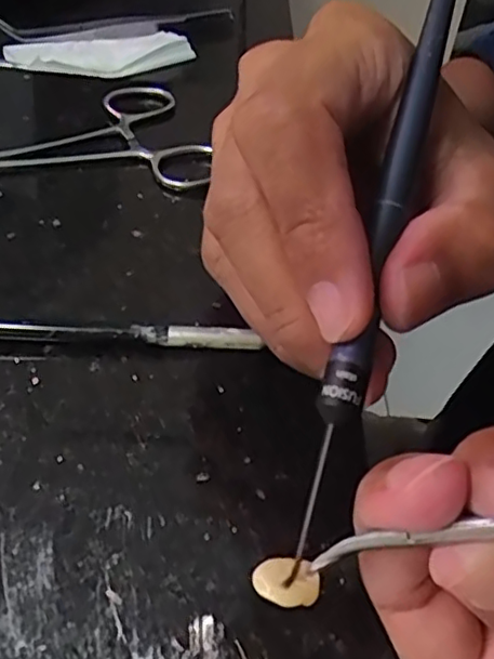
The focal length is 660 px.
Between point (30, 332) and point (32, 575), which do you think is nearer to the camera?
point (32, 575)

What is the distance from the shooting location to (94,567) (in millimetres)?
144

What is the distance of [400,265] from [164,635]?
0.087m

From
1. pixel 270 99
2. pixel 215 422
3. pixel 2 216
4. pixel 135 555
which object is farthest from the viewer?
pixel 2 216

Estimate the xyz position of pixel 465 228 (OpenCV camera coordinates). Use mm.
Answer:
(44, -21, 136)

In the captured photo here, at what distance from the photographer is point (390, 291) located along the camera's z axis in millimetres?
131

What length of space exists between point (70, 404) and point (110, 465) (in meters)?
0.022

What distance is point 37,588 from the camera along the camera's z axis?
13.9cm

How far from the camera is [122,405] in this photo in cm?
17.3

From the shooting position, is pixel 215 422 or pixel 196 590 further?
pixel 215 422

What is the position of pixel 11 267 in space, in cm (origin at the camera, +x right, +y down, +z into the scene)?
(-7.4, -1.9, 20.5)

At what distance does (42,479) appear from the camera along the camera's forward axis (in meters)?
0.156

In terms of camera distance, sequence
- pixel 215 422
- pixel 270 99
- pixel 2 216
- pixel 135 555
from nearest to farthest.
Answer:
pixel 270 99 < pixel 135 555 < pixel 215 422 < pixel 2 216

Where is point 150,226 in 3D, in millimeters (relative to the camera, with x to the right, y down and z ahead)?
(-33, -36, 227)

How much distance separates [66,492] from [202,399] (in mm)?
42

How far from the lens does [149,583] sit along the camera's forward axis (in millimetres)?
143

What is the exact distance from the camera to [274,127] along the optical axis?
12.4cm

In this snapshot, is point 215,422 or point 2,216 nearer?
point 215,422

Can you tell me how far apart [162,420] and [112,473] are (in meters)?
0.019

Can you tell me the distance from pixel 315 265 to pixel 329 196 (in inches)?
0.53

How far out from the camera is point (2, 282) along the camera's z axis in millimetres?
201

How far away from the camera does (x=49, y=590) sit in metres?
0.140

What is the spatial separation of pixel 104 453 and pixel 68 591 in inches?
1.30
